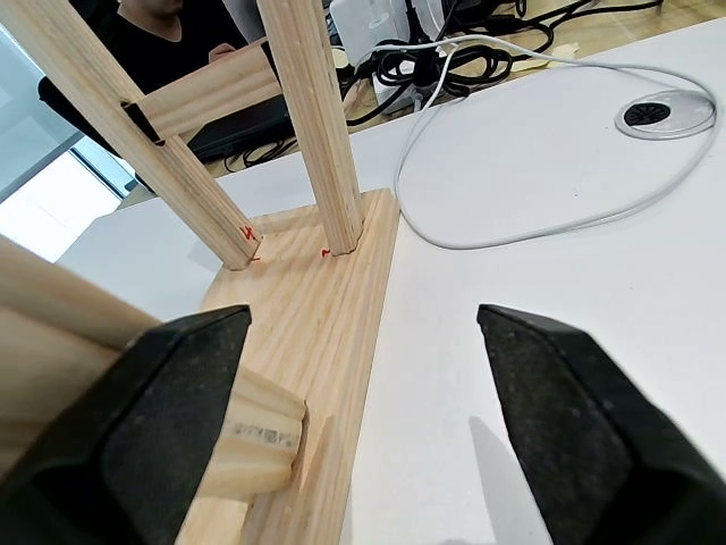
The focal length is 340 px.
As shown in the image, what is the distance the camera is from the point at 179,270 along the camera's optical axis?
1.188 feet

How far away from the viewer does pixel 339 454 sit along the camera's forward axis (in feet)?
0.523

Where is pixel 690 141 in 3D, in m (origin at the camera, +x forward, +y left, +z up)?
(0.212, -0.205, 0.095)

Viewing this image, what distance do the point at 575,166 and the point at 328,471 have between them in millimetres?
246

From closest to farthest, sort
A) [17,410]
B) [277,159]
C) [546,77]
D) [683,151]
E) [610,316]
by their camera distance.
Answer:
[17,410] < [610,316] < [683,151] < [546,77] < [277,159]

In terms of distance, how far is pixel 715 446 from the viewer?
12.3 cm

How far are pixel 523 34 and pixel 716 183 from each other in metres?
0.345

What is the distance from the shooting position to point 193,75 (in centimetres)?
19.6

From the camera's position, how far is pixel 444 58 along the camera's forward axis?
37.1 centimetres

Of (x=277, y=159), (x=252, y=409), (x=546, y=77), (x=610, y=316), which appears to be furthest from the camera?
(x=277, y=159)

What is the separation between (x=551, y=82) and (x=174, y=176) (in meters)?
0.329

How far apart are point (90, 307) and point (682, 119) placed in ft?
1.086

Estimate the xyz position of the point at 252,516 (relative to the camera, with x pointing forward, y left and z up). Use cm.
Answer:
(14.5, 4.6, -9.3)

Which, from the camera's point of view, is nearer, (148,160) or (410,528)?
(410,528)

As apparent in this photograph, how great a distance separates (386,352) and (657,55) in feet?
1.099

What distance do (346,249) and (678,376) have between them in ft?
0.597

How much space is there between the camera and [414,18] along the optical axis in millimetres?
420

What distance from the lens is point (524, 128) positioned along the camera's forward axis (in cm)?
28.5

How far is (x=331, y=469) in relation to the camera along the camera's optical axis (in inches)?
6.01

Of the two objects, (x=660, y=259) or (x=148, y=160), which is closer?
(x=660, y=259)

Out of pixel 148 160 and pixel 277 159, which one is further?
pixel 277 159

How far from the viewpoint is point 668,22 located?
1.048 feet

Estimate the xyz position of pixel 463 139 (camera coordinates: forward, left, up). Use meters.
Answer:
(0.311, -0.092, 0.140)
